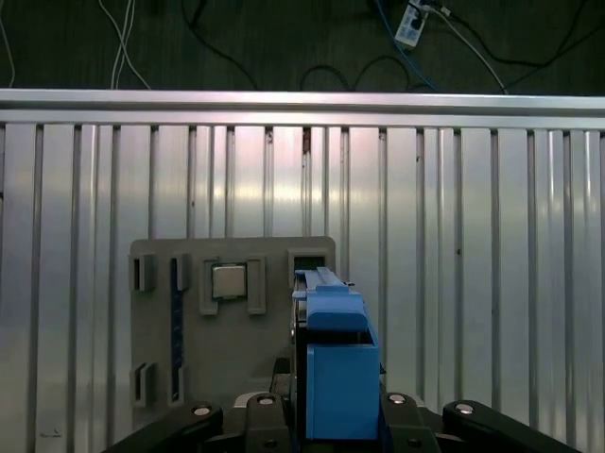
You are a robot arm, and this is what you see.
**Question:** How far does the camera sit from the spot at pixel (344, 214) in centimeters?
**Answer:** 39.7 centimetres.

**Question:** Need depth of the tray at (189, 358) from the camera. In centimeters, please.
**Answer:** 37.6 centimetres.

**Question:** which is nearer, the spot at pixel (302, 183) or the spot at pixel (198, 438)
**Answer:** The spot at pixel (198, 438).

**Question:** What's the z-distance of the spot at pixel (59, 354) from the camera in centimeters?
**Answer:** 38.2 centimetres.

**Question:** How far apart are the tray at (189, 358) and the spot at pixel (344, 214) in real space, point to point in centimeters?
**Answer:** 21.6 centimetres.

